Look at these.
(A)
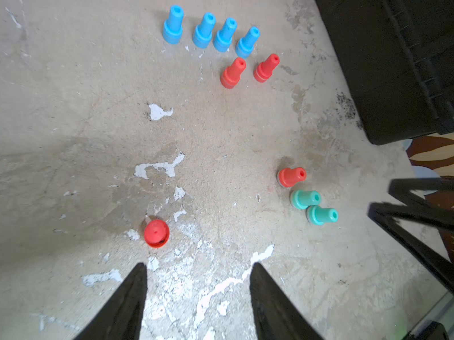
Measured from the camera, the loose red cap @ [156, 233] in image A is 20.3 cm away.
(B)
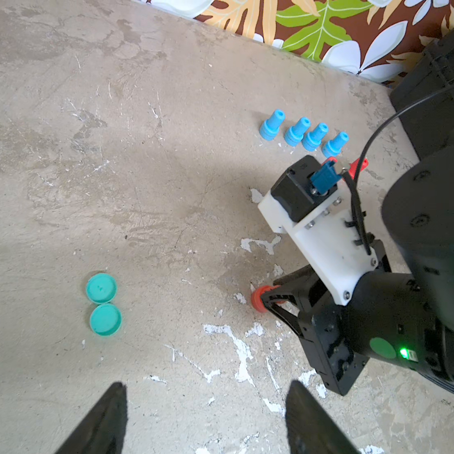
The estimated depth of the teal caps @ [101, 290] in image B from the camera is 25.1 cm.
